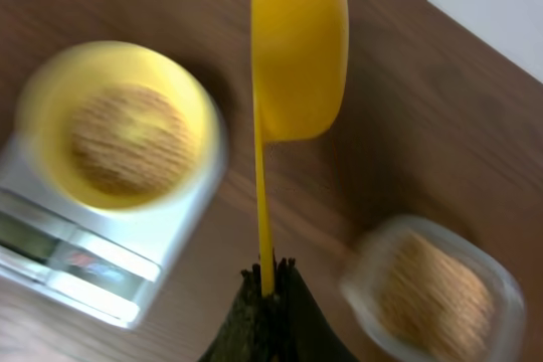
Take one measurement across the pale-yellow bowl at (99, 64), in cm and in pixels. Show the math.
Actual span ≈ 11.7 cm
Edge pixels: (54, 184), (175, 62)
Apparent span = √((175 − 54)² + (184 − 62)²) = 172 px
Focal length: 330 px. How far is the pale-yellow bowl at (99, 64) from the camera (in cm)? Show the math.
Depth = focal length × actual span ÷ apparent span = 330 × 11.7 ÷ 172 = 22.4 cm
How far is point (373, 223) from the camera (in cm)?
36.4
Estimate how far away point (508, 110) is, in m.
0.437
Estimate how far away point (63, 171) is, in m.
0.228
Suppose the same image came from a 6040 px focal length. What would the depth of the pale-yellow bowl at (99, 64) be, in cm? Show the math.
Depth = focal length × actual span ÷ apparent span = 6040 × 11.7 ÷ 172 = 410.9 cm
